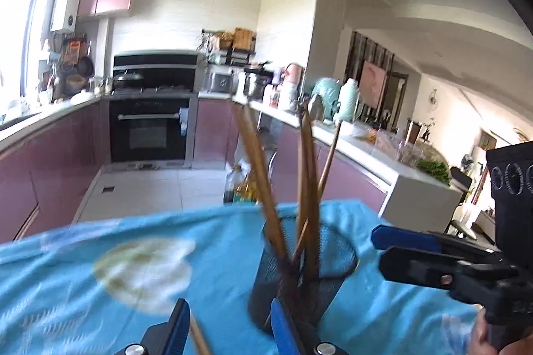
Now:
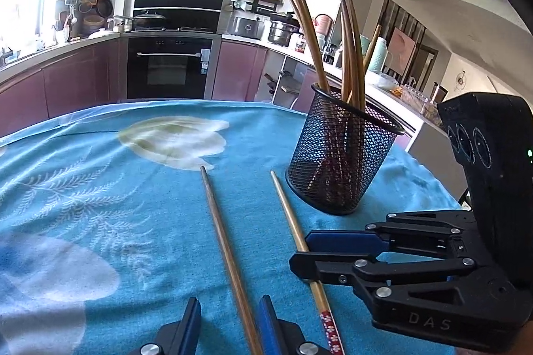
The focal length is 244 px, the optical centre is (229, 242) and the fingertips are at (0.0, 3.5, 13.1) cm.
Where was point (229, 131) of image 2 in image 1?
[195, 254]
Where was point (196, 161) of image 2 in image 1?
[164, 302]
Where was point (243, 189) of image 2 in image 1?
[207, 333]
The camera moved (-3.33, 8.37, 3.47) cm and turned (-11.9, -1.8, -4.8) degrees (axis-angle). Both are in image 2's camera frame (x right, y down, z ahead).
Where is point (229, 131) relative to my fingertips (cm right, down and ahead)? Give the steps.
Same point in image 1: (195, 254)
Lens distortion: too large to triangulate
Depth ≈ 27.4 cm
Right of the camera ≈ 0.0 cm
Down from the camera ≈ -13.3 cm
Offset = (right, down, depth) - fingertips = (0.0, -13.3, 27.4) - (0.0, 3.5, 13.1) = (0.0, -16.8, 14.3) cm
Between the fingers? no
